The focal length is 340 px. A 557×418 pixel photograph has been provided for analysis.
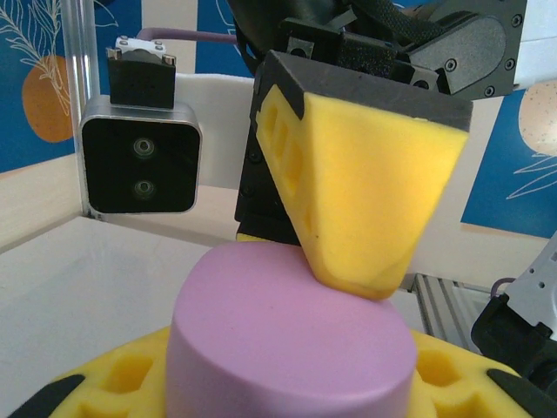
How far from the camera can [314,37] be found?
0.12m

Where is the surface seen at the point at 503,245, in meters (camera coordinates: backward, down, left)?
(-0.635, 0.071, -0.420)

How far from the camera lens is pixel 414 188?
6.4cm

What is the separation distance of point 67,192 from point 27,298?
0.31 metres

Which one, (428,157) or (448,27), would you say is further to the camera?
(448,27)

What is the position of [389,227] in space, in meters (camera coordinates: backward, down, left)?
(-0.064, 0.004, -0.021)

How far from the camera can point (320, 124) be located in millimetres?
66

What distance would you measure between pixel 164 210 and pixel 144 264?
1.677 ft

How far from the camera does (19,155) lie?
604 millimetres

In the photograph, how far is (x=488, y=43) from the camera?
17.3cm

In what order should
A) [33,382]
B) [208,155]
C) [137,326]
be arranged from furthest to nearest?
[137,326], [33,382], [208,155]

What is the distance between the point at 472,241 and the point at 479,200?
0.08 m

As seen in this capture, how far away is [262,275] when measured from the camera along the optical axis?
6.4 cm

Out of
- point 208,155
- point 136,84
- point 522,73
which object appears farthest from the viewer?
point 522,73

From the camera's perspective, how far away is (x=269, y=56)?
0.10 metres

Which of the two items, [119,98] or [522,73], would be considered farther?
[522,73]

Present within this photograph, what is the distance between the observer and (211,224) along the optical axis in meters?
0.76

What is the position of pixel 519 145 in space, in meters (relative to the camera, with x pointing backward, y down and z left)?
(-0.572, -0.103, -0.405)

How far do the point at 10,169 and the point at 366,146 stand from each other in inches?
28.25

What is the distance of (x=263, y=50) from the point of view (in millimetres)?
182

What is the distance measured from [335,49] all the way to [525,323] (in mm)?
349

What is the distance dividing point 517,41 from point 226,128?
0.17m
